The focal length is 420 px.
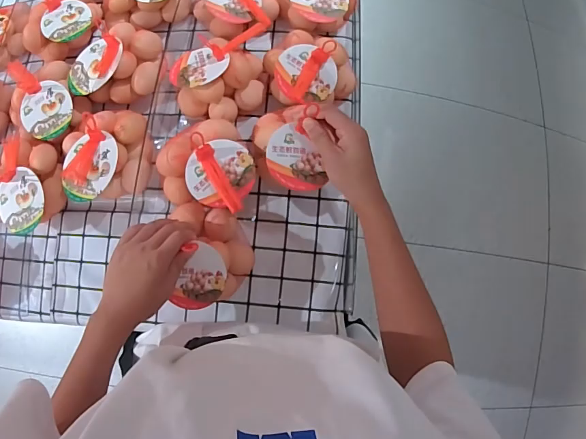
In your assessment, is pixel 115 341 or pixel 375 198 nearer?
pixel 115 341

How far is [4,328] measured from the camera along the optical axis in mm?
1314

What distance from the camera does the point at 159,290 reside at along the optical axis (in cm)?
43.8

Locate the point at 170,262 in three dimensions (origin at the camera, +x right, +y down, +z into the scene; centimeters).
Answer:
(-13.2, 4.5, 43.9)

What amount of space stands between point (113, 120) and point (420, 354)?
47.0cm

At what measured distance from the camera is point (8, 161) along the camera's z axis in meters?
0.474

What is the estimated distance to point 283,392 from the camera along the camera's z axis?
0.931 ft

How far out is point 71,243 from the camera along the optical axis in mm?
553

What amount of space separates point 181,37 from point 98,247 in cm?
35.1

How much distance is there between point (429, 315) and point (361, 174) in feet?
0.547

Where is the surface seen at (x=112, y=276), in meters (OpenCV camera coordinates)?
(-0.199, 0.057, 0.427)

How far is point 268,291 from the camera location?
554 millimetres

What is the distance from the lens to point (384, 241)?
442mm

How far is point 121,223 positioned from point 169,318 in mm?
154

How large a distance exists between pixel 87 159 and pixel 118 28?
0.673 feet

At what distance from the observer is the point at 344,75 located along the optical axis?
1.836 ft

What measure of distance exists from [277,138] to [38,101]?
1.155ft

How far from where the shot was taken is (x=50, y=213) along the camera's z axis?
529 mm

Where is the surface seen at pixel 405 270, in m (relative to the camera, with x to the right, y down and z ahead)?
(0.121, 0.052, 0.437)
